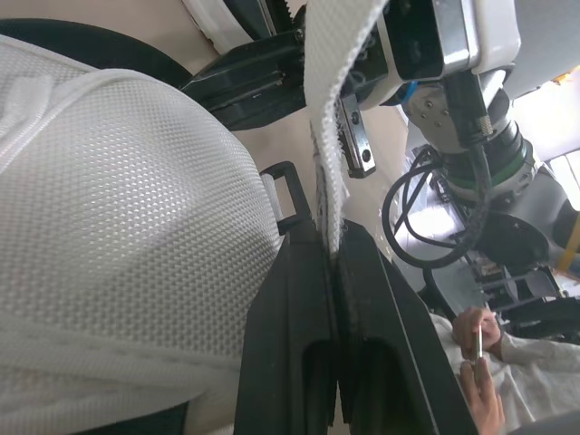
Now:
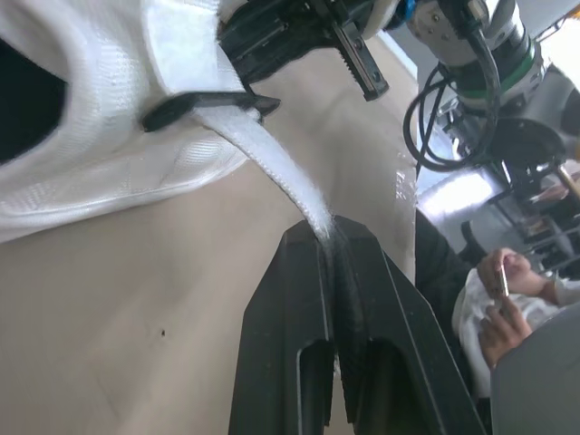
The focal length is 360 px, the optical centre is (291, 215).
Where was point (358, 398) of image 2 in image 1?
on the gripper
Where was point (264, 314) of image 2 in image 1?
on the gripper
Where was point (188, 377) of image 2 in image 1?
out of view
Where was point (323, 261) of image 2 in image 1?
on the gripper
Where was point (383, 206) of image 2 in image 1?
hidden
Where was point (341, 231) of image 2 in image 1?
on the gripper
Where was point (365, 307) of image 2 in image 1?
on the gripper
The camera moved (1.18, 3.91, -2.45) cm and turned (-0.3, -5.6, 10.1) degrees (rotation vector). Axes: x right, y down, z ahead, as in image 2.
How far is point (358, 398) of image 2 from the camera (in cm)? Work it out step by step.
In image 1: it moves with the camera, so can't triangulate
Depth ≈ 6.3 cm
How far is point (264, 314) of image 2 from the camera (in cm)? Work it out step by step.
In image 1: it moves with the camera, so can't triangulate
Depth ≈ 6.3 cm
